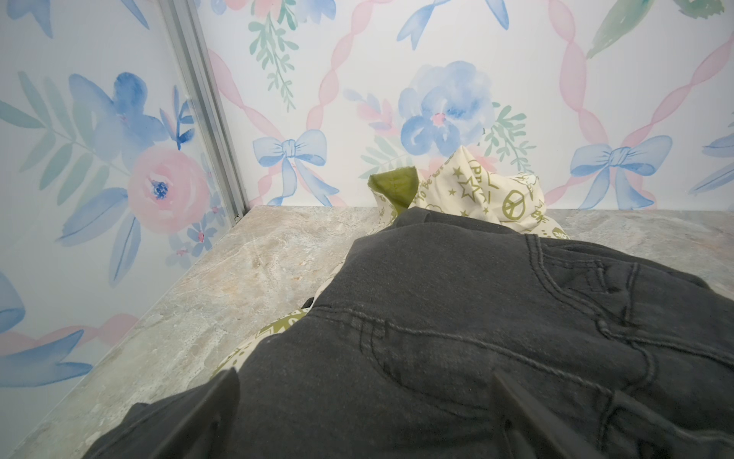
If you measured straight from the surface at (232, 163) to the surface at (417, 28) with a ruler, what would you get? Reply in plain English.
Approximately 38 cm.
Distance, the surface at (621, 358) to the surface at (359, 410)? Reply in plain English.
About 12 cm apart.
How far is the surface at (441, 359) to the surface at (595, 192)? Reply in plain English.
The distance is about 52 cm.
